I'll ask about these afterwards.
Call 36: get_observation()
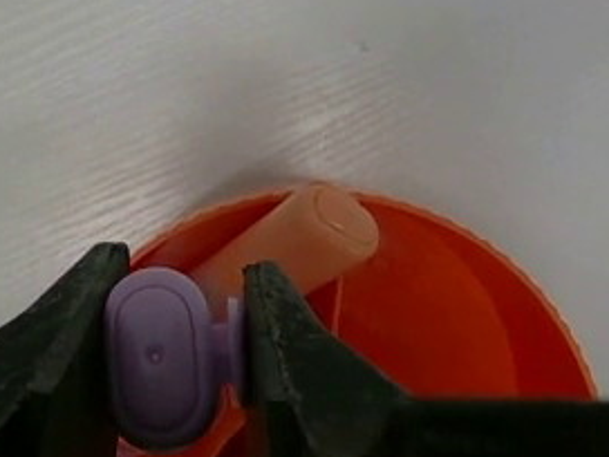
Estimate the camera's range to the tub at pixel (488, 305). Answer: 25.9 centimeters
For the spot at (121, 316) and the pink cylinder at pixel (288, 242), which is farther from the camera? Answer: The pink cylinder at pixel (288, 242)
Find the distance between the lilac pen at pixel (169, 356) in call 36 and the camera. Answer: 12.3 centimeters
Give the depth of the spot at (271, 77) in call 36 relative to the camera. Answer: 31.1 centimeters
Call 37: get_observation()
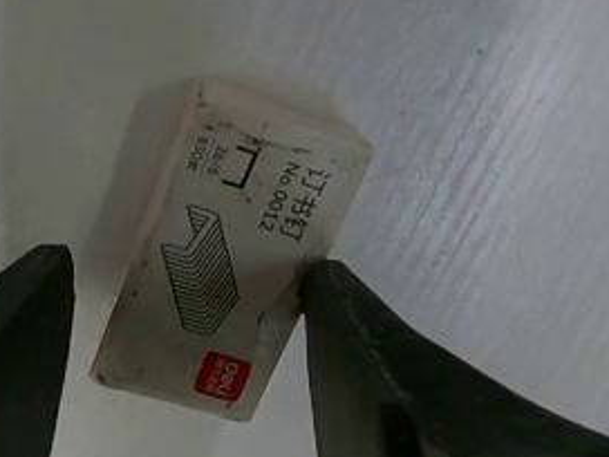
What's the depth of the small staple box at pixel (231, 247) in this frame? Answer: 14.5 centimeters
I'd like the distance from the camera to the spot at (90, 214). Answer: 15.4 centimeters
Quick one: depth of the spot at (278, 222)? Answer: 14.4 centimeters
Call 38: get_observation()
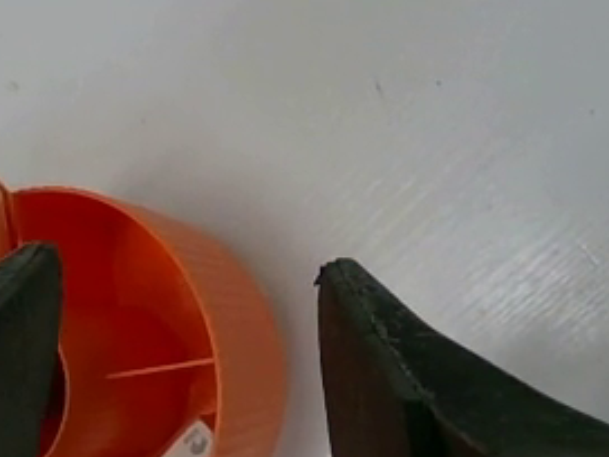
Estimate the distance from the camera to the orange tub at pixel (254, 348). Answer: 33.2 centimeters
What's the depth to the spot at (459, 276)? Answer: 36.7 centimeters
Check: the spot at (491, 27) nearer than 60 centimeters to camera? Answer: Yes
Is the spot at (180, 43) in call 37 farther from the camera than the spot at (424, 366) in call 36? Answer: No
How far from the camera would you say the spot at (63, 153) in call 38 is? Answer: 43.2 centimeters
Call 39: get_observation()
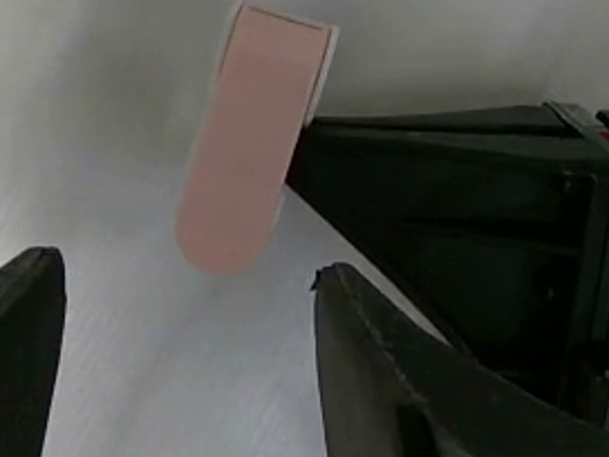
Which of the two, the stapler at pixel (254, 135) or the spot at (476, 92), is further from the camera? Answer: The spot at (476, 92)
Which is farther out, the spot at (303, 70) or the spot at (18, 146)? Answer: The spot at (18, 146)
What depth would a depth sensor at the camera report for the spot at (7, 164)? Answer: 26.7 centimeters
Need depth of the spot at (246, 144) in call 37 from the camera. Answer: 13.8 centimeters
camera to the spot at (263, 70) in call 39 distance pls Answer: 20.3 centimeters
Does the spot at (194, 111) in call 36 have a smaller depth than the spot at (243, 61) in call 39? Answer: No
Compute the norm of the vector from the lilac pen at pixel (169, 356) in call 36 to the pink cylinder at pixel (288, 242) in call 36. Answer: 8.4 centimeters
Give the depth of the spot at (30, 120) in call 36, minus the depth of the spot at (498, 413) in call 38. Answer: 22.4 centimeters
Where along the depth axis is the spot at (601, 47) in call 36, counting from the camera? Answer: 31.8 centimeters
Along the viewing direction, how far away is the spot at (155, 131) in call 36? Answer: 31.1 centimeters
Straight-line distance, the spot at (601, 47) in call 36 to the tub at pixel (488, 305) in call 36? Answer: 11.6 centimeters
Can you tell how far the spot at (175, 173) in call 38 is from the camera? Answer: 41.1 centimeters
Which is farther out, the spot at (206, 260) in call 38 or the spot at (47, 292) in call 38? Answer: The spot at (206, 260) in call 38
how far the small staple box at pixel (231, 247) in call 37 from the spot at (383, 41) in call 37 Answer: 4.3 centimeters
